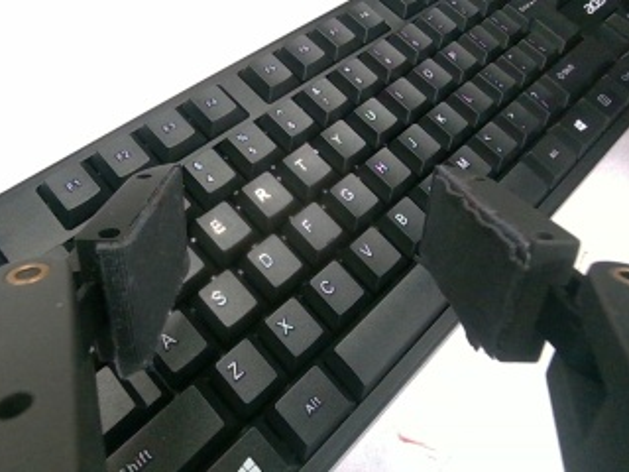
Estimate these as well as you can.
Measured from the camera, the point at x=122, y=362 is 3.2in away.
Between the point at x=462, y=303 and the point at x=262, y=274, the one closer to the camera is the point at x=462, y=303.
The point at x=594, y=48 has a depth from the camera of 8.7in.
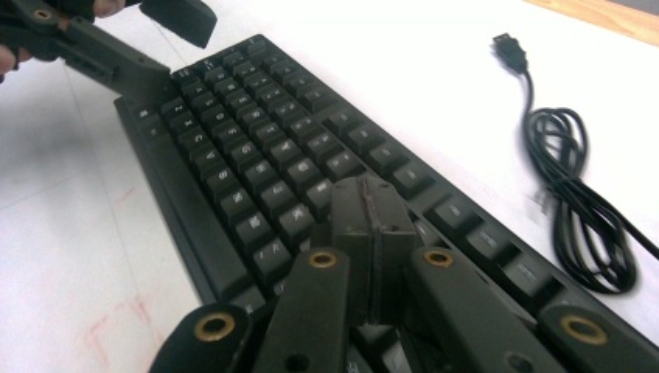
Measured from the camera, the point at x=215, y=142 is 8.3in away.
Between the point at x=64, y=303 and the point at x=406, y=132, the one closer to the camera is the point at x=64, y=303.
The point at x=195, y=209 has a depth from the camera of 6.9in.
